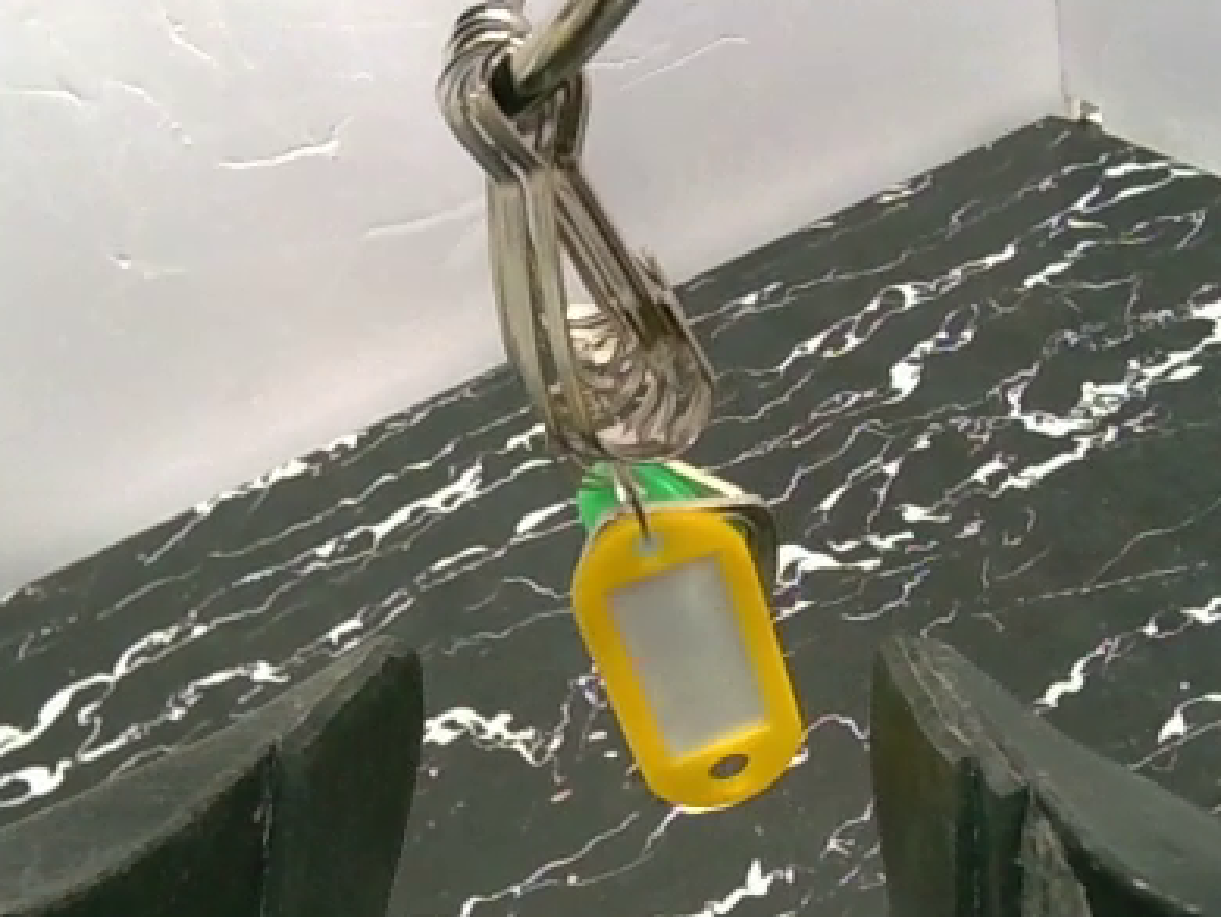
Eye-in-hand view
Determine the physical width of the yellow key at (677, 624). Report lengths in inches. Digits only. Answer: 0.8
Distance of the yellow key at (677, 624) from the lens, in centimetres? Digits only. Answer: 14.2
